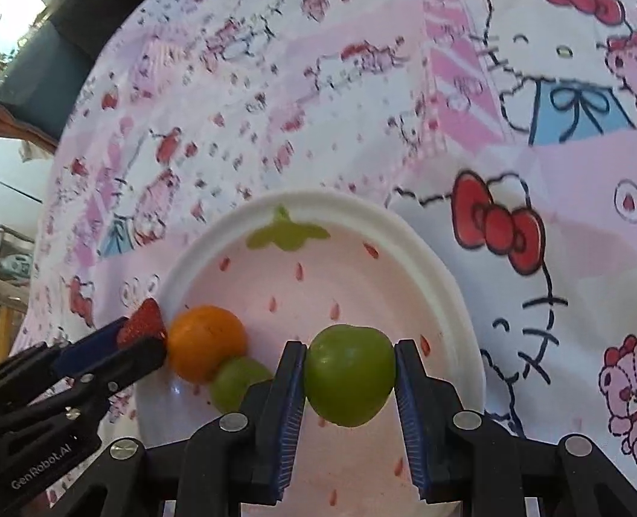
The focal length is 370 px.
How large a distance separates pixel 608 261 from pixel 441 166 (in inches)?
3.14

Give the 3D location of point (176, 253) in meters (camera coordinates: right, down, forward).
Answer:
(-0.094, -0.003, 0.235)

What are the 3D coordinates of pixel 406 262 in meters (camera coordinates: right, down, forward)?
(0.036, 0.002, 0.150)

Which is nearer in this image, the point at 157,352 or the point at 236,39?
the point at 157,352

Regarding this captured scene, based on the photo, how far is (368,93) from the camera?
0.198m

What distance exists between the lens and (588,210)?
0.370 feet

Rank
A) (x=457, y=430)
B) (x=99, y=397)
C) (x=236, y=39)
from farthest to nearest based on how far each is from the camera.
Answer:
(x=236, y=39), (x=99, y=397), (x=457, y=430)

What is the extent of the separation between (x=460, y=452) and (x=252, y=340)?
15.2 cm

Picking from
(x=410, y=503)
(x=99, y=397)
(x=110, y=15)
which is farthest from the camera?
(x=110, y=15)

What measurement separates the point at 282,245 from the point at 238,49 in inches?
8.52

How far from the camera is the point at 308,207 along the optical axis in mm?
184

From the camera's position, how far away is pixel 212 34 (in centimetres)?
33.6

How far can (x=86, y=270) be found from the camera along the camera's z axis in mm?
286

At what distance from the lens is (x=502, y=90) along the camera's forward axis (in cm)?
14.8

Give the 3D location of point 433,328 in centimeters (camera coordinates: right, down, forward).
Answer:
(4.5, 2.8, 14.1)

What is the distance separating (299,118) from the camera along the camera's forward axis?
22.1cm

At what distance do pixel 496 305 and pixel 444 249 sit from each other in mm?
32

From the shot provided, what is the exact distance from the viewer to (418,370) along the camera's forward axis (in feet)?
0.313

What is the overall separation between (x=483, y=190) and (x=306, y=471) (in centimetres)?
15.4

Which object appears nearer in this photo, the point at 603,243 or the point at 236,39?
the point at 603,243

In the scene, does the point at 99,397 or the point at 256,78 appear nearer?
the point at 99,397

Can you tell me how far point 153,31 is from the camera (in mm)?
381

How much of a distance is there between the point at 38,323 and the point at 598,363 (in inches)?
19.67
